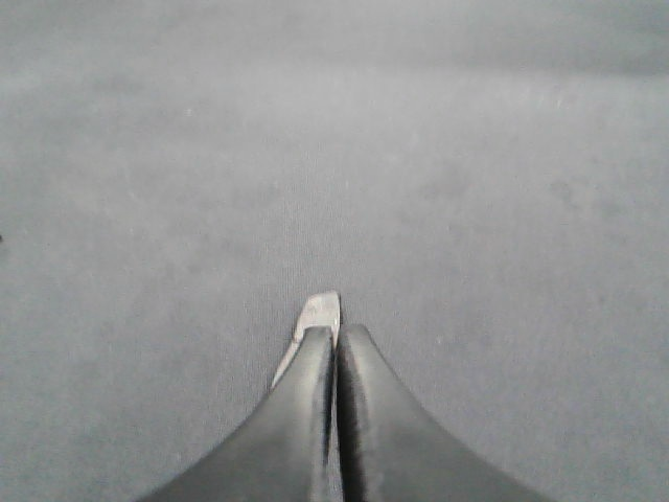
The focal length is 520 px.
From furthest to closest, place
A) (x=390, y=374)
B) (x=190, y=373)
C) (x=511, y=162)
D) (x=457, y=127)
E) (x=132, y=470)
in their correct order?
(x=457, y=127)
(x=511, y=162)
(x=190, y=373)
(x=132, y=470)
(x=390, y=374)

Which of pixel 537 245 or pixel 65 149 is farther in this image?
pixel 65 149

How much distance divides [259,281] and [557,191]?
0.29 meters

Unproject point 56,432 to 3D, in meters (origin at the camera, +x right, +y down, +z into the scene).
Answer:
(-0.186, 0.133, 0.348)

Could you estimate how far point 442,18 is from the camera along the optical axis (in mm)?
769

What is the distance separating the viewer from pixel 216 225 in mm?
492

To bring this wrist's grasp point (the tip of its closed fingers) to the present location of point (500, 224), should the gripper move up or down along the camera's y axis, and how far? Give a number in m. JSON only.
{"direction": "up", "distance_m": 0.038}

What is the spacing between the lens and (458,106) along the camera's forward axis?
1.966 feet

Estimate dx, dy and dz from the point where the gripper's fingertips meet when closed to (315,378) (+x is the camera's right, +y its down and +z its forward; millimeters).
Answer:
(-4, -4, -28)

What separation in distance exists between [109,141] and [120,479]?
40.2 centimetres

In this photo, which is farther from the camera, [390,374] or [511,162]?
[511,162]

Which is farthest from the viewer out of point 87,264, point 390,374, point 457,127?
point 457,127

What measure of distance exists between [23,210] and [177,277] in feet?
0.65

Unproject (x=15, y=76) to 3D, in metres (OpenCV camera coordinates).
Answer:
(-0.434, -0.213, 0.708)

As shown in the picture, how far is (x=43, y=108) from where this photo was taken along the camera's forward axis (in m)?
0.66

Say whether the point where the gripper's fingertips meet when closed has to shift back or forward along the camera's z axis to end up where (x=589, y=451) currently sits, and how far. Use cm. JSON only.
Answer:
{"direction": "forward", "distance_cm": 19.8}

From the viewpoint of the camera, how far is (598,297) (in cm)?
39.7

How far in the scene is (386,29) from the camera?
753mm

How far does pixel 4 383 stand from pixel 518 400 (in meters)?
0.36

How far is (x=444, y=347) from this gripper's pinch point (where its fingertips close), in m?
0.27

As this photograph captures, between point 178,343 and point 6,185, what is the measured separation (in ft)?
1.00

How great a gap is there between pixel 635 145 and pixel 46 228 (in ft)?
1.92

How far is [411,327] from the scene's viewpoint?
38.7 centimetres

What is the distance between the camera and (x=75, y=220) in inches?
19.95

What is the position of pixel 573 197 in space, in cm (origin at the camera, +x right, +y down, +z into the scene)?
(21.9, -3.3, 47.7)

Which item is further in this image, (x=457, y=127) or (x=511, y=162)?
(x=457, y=127)

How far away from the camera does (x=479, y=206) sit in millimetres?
476
